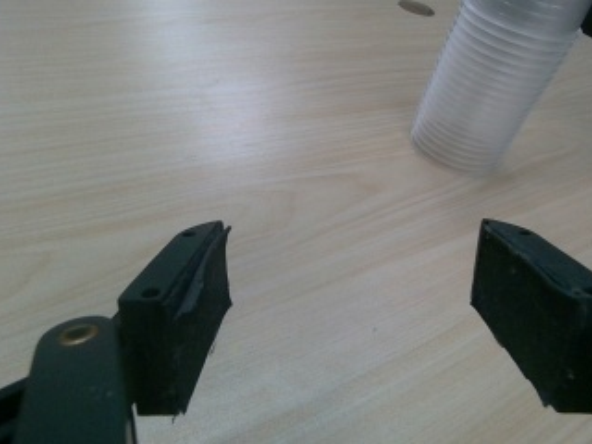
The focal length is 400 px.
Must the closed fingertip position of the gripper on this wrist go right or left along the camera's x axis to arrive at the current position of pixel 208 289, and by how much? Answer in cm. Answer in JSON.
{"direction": "left", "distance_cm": 3.3}

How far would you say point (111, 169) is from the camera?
0.755 ft

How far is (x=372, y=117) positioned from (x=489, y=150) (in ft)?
0.298

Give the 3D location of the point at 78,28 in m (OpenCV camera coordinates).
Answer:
(-0.177, -0.157, 0.332)

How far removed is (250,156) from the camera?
0.840 ft

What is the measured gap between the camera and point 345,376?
0.169 meters

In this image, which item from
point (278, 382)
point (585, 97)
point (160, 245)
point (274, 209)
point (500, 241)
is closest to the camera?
point (500, 241)

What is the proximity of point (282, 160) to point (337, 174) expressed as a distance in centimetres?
3.7

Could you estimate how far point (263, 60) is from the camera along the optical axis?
34.6 cm

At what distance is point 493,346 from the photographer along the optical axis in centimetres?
18.9

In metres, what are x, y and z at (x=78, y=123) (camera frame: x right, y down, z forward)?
(-0.135, -0.061, 0.254)

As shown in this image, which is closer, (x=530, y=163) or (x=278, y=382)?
(x=278, y=382)

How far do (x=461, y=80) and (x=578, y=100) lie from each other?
250mm

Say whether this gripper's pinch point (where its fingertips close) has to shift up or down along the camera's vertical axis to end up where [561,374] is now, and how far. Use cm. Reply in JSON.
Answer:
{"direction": "down", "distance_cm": 2.0}

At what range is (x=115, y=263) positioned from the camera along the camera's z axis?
0.622 ft

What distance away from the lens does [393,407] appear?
0.163 metres

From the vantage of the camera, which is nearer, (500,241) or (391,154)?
(500,241)

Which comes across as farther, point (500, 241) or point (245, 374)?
point (245, 374)

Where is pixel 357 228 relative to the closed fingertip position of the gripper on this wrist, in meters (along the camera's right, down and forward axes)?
(0.021, -0.004, 0.115)

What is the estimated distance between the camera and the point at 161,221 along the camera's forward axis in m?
0.210

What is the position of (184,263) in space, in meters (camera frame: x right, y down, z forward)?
(-0.021, 0.008, 0.078)

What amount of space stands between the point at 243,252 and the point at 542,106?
340mm

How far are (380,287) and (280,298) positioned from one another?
0.052 meters

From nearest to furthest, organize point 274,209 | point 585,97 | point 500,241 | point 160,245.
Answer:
1. point 500,241
2. point 160,245
3. point 274,209
4. point 585,97

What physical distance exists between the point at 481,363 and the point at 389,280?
0.057m

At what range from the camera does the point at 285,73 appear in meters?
0.337

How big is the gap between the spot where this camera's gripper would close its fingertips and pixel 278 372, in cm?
7.9
